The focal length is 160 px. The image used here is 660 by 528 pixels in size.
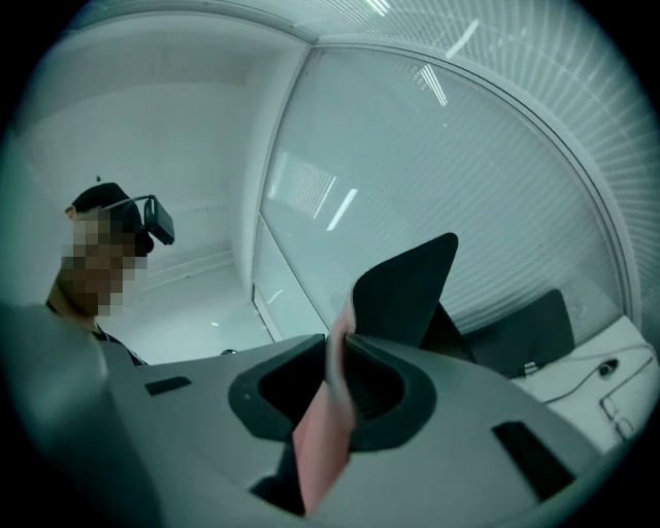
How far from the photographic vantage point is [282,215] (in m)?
1.012

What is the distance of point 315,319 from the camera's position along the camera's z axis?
41.53 inches

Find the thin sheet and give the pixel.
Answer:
(325,434)

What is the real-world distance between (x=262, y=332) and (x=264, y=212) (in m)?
2.427

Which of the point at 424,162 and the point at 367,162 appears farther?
the point at 367,162

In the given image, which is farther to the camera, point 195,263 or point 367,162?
point 195,263

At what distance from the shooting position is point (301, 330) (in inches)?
51.77

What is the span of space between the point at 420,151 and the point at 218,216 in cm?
291.1

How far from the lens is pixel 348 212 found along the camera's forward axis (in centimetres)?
60.6

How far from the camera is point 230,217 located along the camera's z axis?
2.168 metres

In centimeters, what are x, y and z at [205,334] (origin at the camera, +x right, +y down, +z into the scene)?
(-229.6, 133.8, 221.3)

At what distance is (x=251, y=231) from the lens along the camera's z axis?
5.000 ft

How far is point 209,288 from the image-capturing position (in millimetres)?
2642

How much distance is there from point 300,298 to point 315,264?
1.275 ft

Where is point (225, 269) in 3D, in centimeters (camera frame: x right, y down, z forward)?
(-230.4, 18.8, 297.0)

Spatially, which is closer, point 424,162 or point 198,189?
point 424,162

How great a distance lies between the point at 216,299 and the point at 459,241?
354.8 centimetres

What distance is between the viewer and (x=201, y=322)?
2275 millimetres
